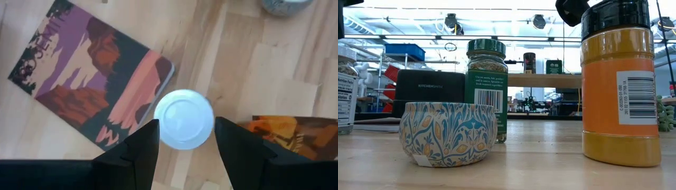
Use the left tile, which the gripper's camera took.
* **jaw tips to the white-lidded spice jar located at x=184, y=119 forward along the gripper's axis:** 2 centimetres
